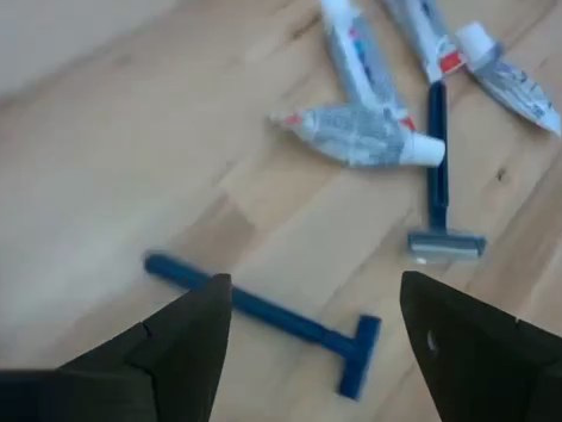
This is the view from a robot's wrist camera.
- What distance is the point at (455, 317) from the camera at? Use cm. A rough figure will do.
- Approximately 8 cm
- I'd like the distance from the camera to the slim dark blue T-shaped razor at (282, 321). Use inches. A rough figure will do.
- Approximately 7 in
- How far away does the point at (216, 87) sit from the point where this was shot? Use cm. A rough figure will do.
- Approximately 21 cm
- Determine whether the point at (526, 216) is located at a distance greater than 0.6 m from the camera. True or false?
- False
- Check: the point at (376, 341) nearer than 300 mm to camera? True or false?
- True
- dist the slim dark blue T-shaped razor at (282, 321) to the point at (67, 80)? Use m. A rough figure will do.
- Approximately 0.16 m
